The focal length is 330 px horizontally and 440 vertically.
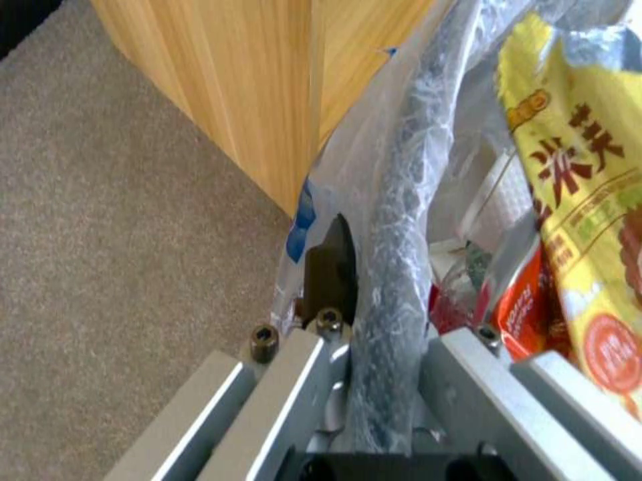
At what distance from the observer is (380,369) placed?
9.2cm

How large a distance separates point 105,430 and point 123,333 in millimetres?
82

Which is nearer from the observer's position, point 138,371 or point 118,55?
point 138,371

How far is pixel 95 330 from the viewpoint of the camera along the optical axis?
393mm

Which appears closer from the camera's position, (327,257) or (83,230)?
(327,257)

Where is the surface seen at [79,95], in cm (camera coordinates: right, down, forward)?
(-35.9, -16.6, 47.8)

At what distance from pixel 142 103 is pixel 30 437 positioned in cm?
34.7

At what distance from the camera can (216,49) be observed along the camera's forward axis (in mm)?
297

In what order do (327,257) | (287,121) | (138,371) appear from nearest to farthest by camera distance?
1. (327,257)
2. (287,121)
3. (138,371)

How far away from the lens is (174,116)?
0.480m

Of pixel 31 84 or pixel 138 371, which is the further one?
pixel 31 84

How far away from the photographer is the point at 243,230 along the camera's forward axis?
17.34 inches

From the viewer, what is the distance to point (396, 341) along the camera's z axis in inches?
3.62

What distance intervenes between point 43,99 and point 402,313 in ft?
1.960

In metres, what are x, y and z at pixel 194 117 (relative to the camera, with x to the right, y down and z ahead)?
(-0.177, -0.133, 0.456)

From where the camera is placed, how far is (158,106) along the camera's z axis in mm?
483

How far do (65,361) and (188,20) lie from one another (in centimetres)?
32.7

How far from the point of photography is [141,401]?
376mm

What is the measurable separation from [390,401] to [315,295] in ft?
0.125

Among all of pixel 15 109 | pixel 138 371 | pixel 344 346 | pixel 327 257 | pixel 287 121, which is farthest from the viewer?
pixel 15 109

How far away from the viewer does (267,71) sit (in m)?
0.264

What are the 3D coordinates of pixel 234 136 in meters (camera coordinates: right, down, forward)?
(-0.107, -0.100, 0.403)

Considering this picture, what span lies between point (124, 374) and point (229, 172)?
23.1 cm
